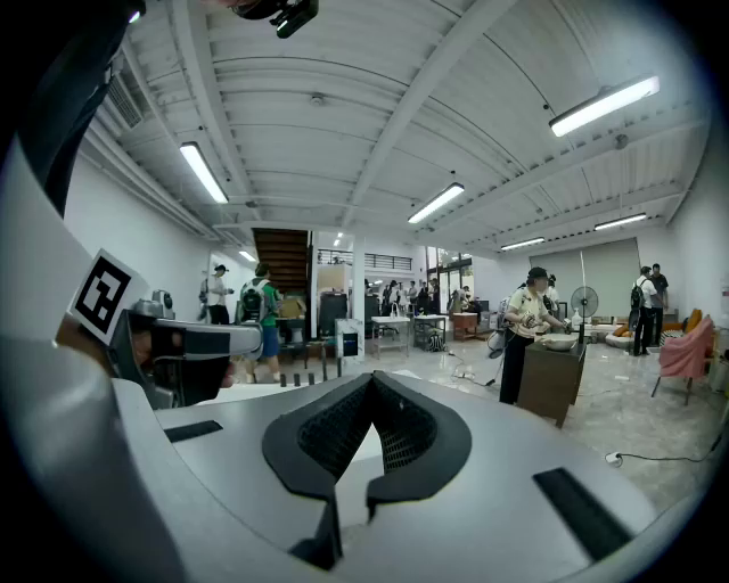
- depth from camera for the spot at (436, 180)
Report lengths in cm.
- 218.1 cm
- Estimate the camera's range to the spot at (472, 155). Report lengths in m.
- 1.586 m
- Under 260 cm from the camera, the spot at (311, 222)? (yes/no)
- no
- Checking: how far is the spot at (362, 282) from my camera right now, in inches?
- 143.4 in
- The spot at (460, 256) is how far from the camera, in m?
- 5.612 m
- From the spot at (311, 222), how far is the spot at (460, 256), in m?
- 4.918 m
